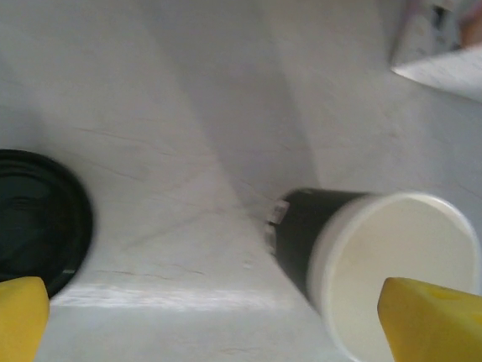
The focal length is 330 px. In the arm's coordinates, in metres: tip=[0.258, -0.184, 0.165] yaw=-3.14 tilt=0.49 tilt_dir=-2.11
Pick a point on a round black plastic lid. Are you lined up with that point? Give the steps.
Round black plastic lid: pixel (20, 212)
Where the gripper would land: (157, 213)
Gap right in the picture: about -0.084 m
Gap up in the picture: about 0.007 m
Picture right, in the arm's axes = (cos(yaw), sin(yaw)) = (cos(-3.14), sin(-3.14)) = (-1.000, -0.002)
Picture up, in the arm's axes = (-sin(yaw), cos(yaw)) = (0.002, -1.000)
Move = gap right * picture right + gap up * picture up = -0.084 * (-1.000, -0.002) + 0.007 * (0.002, -1.000) = (0.084, -0.007) m
Goal = tip + move = (0.258, -0.184) + (0.084, -0.007) = (0.342, -0.191) m
Length of the move = sqrt(0.084^2 + (-0.007)^2) = 0.084 m
Lined up (within 0.02 m)? 0.084 >= 0.02, so no
